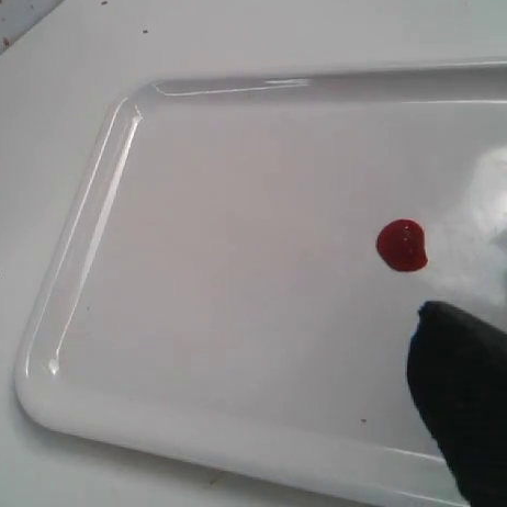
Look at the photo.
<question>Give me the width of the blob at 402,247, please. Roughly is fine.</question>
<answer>Close to 2 centimetres.</answer>
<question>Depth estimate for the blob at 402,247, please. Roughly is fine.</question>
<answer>That's 23 centimetres.</answer>
